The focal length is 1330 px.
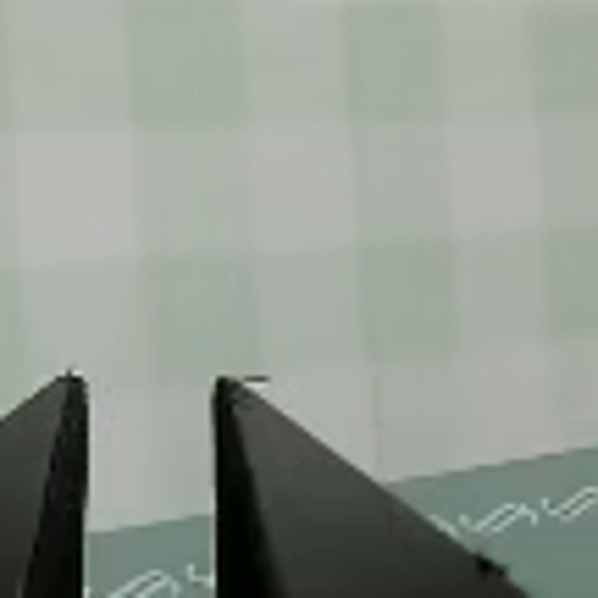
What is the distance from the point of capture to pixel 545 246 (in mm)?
472

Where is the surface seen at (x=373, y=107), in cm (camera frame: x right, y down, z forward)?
(2.4, -6.2, 43.4)

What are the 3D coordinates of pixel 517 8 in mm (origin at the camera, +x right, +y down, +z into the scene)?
(76, -101, 466)

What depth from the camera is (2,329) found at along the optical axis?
36.7 cm

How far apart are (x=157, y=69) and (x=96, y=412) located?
0.339ft

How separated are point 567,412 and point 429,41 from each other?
0.454ft

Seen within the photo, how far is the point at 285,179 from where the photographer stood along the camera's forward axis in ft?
1.365

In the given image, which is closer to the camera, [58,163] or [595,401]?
[58,163]

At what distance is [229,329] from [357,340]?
4.7 cm

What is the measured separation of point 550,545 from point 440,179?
0.434 ft

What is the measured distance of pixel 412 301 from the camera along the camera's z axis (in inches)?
17.41

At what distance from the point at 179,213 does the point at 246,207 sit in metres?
0.023

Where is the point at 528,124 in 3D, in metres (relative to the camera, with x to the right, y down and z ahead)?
(0.079, -0.061, 0.469)

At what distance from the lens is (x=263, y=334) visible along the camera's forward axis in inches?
16.22

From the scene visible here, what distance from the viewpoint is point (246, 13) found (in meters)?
0.409

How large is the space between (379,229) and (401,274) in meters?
0.017

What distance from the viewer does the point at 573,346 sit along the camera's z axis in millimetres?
479

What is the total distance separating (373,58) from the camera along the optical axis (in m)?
0.434

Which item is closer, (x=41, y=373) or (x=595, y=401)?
(x=41, y=373)

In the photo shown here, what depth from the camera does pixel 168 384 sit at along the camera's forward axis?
395mm
